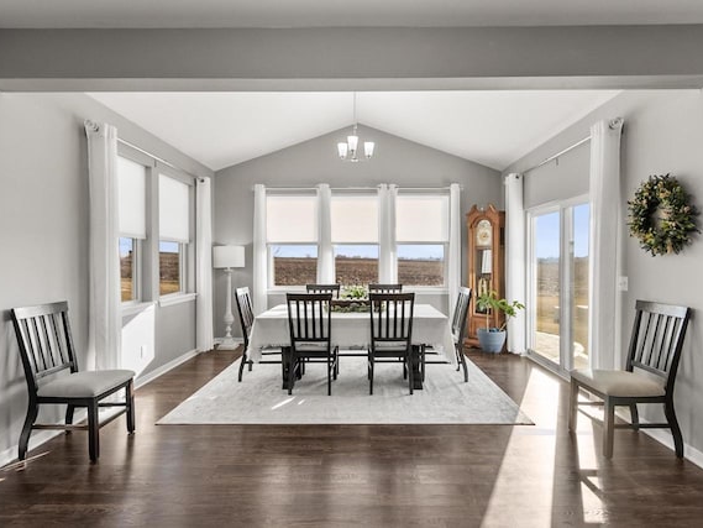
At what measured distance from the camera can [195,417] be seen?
3.80 m

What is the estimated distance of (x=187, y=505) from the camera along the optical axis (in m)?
2.49

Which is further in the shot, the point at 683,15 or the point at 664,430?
the point at 664,430

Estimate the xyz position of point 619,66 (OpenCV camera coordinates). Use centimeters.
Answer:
(156, -115, 270)

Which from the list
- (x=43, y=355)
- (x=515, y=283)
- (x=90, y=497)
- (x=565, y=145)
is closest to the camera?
(x=90, y=497)

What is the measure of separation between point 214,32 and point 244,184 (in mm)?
4265

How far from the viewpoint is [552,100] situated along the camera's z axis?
4.35 meters

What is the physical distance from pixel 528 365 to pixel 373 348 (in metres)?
2.38

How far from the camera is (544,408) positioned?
3968mm

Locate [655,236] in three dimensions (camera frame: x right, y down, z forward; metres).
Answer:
(2.08, -0.19, 3.17)

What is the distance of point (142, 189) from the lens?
5109mm

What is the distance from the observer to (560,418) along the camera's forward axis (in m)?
3.71

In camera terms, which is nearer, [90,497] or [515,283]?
[90,497]

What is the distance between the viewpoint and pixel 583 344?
4777 millimetres

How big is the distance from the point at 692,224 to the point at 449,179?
415 centimetres

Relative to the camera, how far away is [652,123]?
3374 millimetres

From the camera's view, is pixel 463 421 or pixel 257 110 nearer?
pixel 463 421

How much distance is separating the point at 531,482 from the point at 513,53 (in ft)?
8.20

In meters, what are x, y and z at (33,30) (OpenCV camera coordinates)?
(-1.87, -1.38, 2.81)

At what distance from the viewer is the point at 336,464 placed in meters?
2.93

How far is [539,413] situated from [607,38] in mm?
2785

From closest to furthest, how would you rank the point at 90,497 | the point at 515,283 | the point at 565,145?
the point at 90,497
the point at 565,145
the point at 515,283

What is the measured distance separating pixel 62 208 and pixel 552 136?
4800mm
